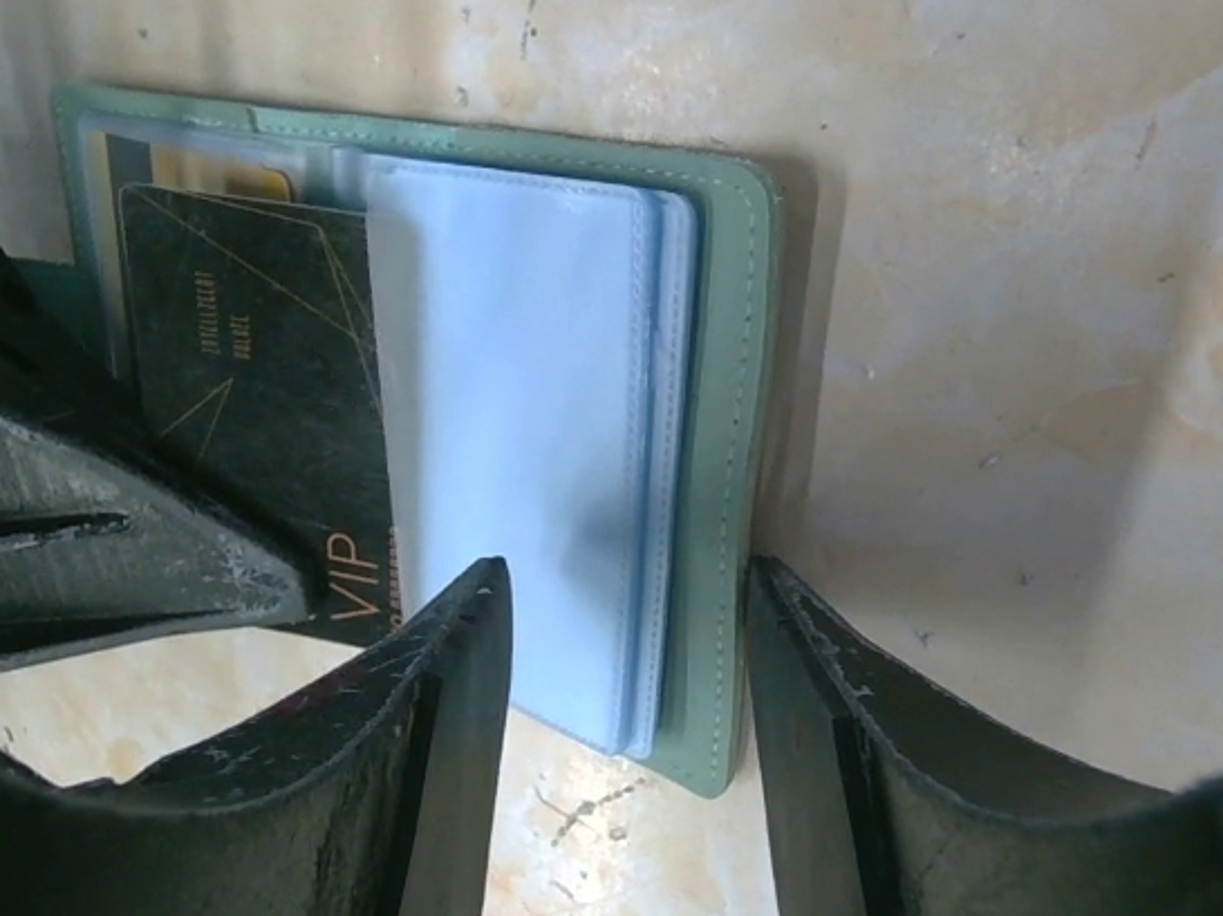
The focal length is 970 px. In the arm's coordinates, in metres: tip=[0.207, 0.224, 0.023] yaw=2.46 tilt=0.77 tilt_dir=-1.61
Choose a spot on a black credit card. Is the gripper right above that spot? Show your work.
Black credit card: at (243, 267)
Where the gripper would land: (644, 567)
Error right in the picture ≈ -0.079 m
Error up in the picture ≈ 0.042 m
Picture right, in the arm's axes = (cos(yaw), sin(yaw)) = (cos(2.46), sin(2.46)) = (-0.777, 0.630)
Picture up, in the arm's axes = (-sin(yaw), cos(yaw)) = (-0.630, -0.777)
Move = error right × picture right + error up × picture up = -0.079 × (-0.777, 0.630) + 0.042 × (-0.630, -0.777) = (0.035, -0.082) m
Goal = tip + move = (0.207, 0.224) + (0.035, -0.082) = (0.242, 0.142) m
Length of the move = √(0.035² + (-0.082)²) = 0.089 m
Lined up (within 0.02 m)? 0.089 ≥ 0.02, so no
